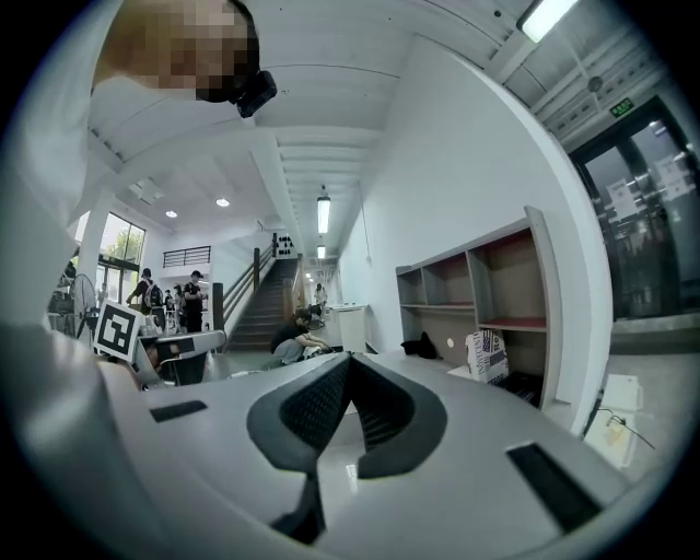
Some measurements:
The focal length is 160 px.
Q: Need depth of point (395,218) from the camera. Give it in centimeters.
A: About 139 cm.
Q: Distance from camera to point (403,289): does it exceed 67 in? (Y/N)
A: N.
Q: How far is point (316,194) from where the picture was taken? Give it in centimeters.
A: 267 cm, roughly.
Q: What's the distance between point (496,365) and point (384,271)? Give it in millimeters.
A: Best guess: 1388 mm.
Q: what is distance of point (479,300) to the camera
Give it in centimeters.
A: Depth: 51 cm.
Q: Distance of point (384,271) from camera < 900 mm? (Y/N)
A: N.
